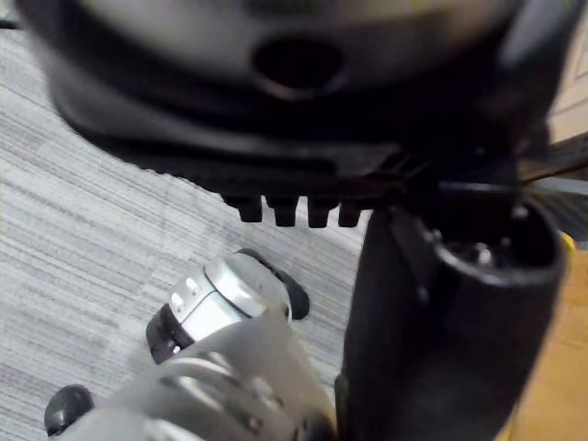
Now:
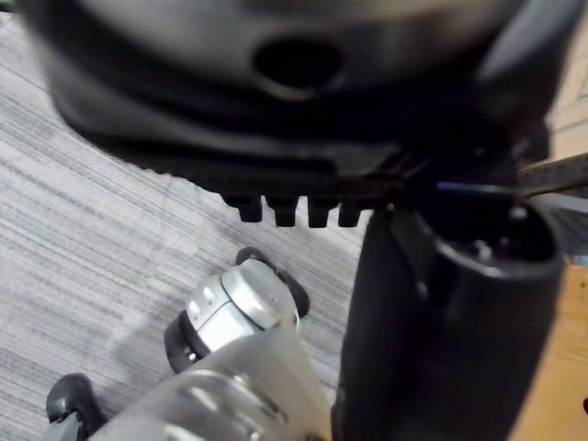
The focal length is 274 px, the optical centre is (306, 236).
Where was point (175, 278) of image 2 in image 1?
[170, 284]
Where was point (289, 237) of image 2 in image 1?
[289, 238]
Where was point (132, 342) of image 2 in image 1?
[129, 350]
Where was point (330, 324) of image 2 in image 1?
[331, 324]
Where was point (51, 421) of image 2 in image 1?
[50, 434]
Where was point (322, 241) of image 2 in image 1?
[319, 239]
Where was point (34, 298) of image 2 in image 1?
[29, 310]
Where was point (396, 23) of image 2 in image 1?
on the gripper
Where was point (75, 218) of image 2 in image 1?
[67, 227]
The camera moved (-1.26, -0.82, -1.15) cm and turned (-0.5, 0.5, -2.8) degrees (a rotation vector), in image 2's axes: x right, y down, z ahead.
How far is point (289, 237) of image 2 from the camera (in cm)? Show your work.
Same point in image 1: (289, 238)
Lens distortion: small
With the camera's turn undone = (289, 238) rotated by (0.5, -0.5, 2.8) degrees = (287, 235)
Disparity in x = 287 - 289 = -2 px, too small to triangulate
Depth ~ 63.2 cm
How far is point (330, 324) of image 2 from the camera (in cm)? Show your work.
Same point in image 1: (331, 324)
Lens distortion: small
With the camera's turn undone = (331, 324) rotated by (0.5, -0.5, 2.8) degrees = (324, 322)
Disparity in x = 324 - 330 = -6 px, too small to triangulate
Depth ~ 66.8 cm
